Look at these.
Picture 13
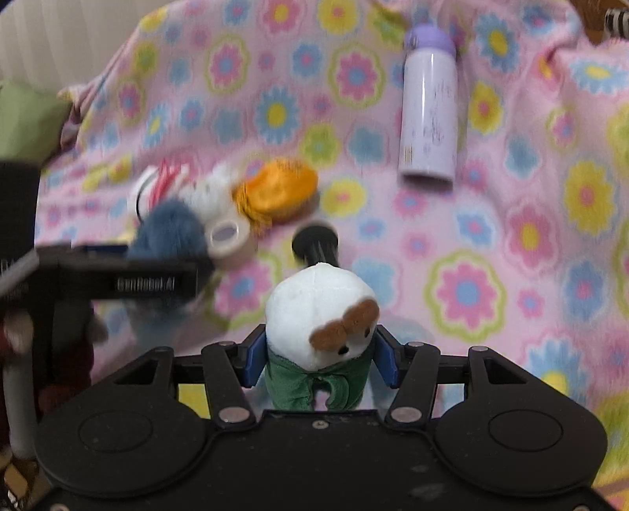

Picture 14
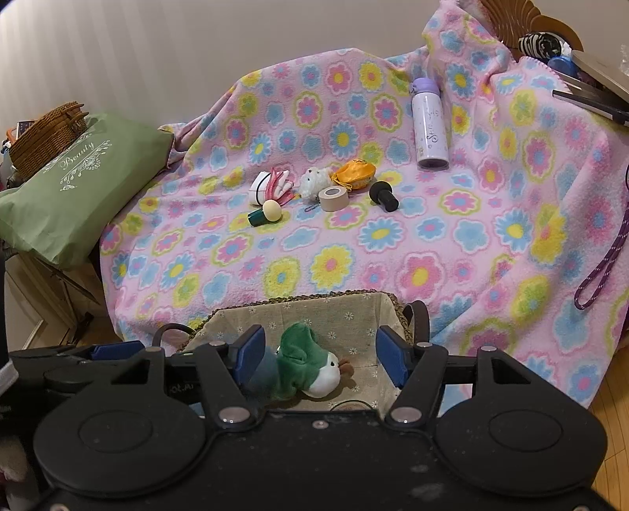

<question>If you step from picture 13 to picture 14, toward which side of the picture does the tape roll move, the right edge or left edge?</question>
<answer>right edge</answer>
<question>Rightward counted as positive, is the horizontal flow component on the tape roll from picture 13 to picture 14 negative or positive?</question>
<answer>positive</answer>
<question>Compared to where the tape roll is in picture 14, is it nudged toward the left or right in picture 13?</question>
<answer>left</answer>
